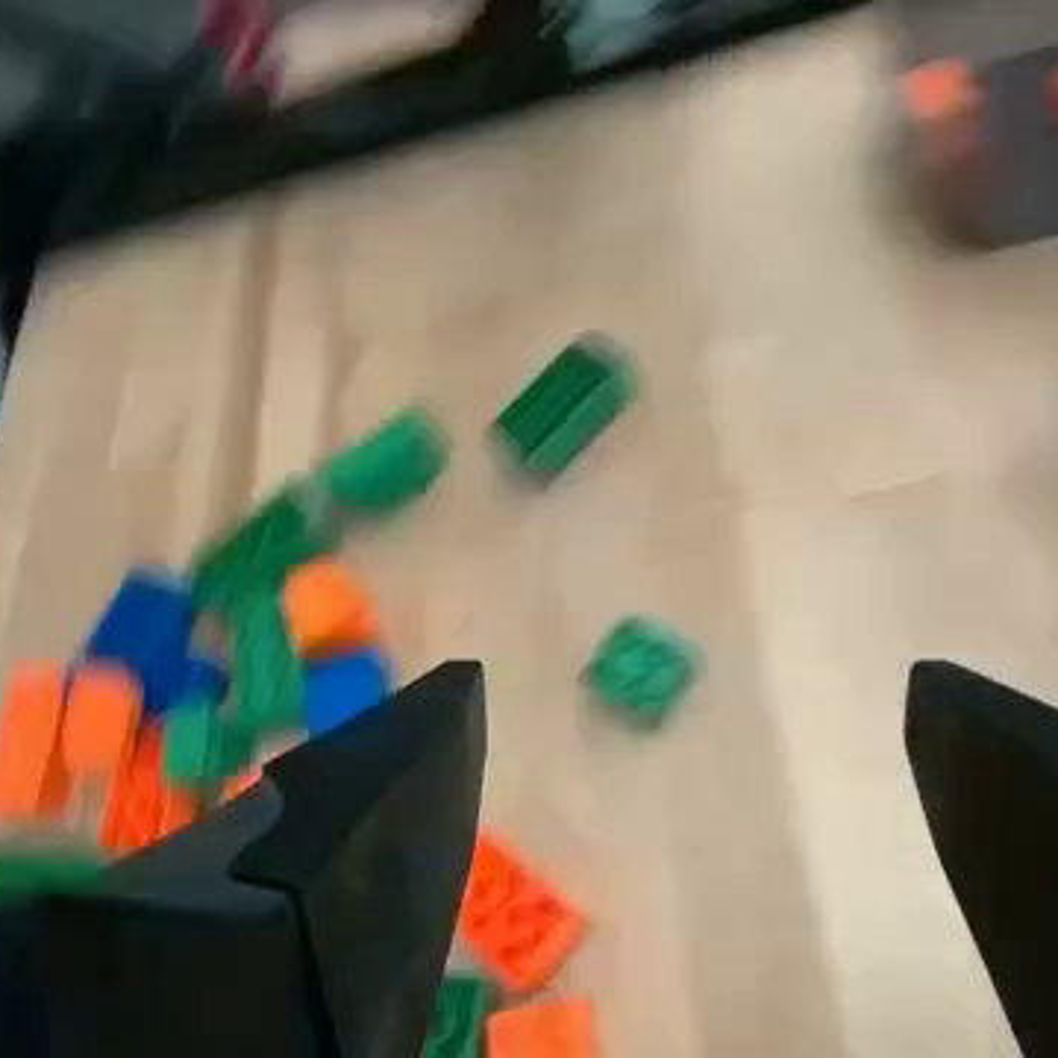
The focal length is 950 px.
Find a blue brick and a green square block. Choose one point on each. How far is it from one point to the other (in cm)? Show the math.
Blue brick: pixel (351, 680), depth: about 38.7 cm
Green square block: pixel (645, 665), depth: about 35.3 cm
Offset across the image: about 11.9 cm
Depth offset = 38.7 - 35.3 = 3.4 cm
Distance = sqrt(offset across the image^2 + depth offset^2) = sqrt(11.9^2 + 3.4^2) = 12.4 cm
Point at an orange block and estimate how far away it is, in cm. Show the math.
Position in the image: (518, 924)
Edges: (475, 952), (539, 880)
Size in pixels = sqrt((539 - 475)^2 + (952 - 880)^2) = 96 px
True size: about 3.2 cm
Depth = focal length * true size / size in pixels = 950 * 3.2 / 96 = 31.7 cm
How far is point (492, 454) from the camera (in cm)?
44.6
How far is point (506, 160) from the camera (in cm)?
55.1
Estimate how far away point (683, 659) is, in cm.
35.6
